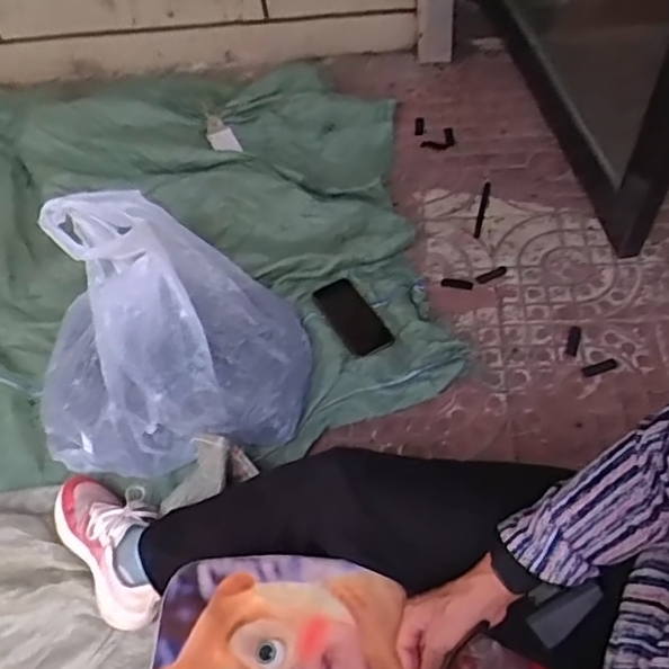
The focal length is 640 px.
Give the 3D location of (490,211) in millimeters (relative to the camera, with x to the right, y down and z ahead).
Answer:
(323, -255, 1317)

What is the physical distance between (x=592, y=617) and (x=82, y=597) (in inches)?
28.13

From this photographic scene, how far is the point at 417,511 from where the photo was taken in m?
0.656

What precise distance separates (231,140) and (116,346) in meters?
0.644

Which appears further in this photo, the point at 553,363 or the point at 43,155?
the point at 43,155

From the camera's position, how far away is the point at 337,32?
164.8cm

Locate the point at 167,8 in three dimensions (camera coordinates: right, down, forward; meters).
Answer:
(-0.407, -0.793, 1.546)

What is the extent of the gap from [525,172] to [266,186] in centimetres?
58.1

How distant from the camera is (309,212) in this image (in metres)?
1.274

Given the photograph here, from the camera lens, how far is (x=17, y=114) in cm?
143.4

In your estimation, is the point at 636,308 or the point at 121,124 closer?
the point at 636,308

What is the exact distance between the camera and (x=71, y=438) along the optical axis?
3.302 ft

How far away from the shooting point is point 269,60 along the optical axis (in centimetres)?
167.3

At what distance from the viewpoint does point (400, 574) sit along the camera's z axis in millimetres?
642

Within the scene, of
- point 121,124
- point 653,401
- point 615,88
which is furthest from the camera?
point 615,88

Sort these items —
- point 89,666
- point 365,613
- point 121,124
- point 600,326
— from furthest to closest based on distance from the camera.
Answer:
1. point 121,124
2. point 600,326
3. point 89,666
4. point 365,613

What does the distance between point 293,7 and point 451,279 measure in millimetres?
996

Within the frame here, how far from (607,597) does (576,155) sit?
793 millimetres

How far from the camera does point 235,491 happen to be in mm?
809

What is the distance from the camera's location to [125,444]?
3.121 feet

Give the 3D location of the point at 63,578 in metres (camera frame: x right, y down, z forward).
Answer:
(-0.393, 0.354, 0.923)

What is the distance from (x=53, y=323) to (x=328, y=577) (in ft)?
2.659

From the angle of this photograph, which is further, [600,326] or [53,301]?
[53,301]
